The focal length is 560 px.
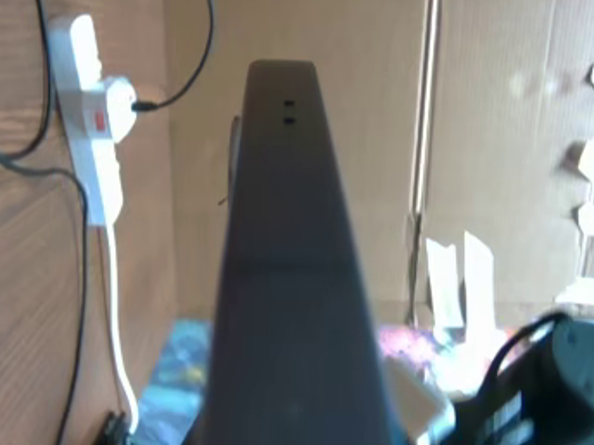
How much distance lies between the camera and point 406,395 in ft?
0.837

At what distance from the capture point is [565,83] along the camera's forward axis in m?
0.954

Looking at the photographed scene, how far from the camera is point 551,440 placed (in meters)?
0.303

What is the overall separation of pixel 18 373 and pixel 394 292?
2.451ft

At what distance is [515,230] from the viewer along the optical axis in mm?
1027

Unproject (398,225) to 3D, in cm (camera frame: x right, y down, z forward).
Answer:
(18.1, 0.5, 102.1)

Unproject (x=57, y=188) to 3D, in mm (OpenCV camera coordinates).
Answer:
(-219, -31, 503)

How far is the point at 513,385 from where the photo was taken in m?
0.310

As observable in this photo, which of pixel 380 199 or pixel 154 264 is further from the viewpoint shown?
pixel 380 199

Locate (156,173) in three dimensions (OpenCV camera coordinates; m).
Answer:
(-0.219, -0.076, 0.865)

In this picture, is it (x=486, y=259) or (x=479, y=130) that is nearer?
(x=479, y=130)

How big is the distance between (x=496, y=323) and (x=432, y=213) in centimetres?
25.8

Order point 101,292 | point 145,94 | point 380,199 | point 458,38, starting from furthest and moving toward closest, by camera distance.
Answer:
point 380,199, point 458,38, point 145,94, point 101,292

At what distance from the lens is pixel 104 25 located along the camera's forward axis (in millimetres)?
625

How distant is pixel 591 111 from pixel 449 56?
0.857 ft

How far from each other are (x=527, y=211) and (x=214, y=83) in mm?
594

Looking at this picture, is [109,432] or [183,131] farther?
[183,131]

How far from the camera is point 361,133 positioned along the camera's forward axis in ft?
3.196

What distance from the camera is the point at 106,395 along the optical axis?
63.8 centimetres

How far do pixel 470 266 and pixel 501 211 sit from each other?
0.115 meters

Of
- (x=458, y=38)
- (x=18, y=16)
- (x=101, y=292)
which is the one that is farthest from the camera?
(x=458, y=38)

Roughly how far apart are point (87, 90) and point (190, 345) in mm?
692

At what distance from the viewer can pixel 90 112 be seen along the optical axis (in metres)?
0.493
